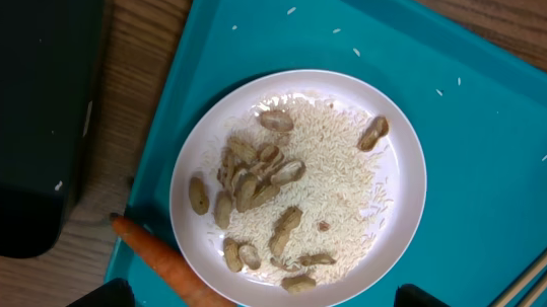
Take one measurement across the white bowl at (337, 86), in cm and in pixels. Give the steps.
Actual size ~ 18.4 cm
Edge pixels: (171, 191), (425, 191)
Apparent size = 425 - 171 = 254 px
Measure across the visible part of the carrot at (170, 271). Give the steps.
Actual size ~ 2.1 cm
Edge pixels: (163, 280), (183, 258)
Apparent size = sqrt((183 - 163)**2 + (280 - 258)**2) = 30 px
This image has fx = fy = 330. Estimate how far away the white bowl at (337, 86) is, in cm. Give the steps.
Depth = focal length * actual size / apparent size = 330 * 18.4 / 254 = 23.9 cm
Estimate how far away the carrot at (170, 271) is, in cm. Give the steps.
Depth = focal length * actual size / apparent size = 330 * 2.1 / 30 = 23.1 cm
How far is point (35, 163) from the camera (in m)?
0.224
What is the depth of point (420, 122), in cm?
24.8
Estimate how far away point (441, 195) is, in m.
0.270
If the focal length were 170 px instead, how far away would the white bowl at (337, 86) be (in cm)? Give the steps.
Depth = focal length * actual size / apparent size = 170 * 18.4 / 254 = 12.3 cm
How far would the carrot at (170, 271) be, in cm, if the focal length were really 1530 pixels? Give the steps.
Depth = focal length * actual size / apparent size = 1530 * 2.1 / 30 = 107.1 cm
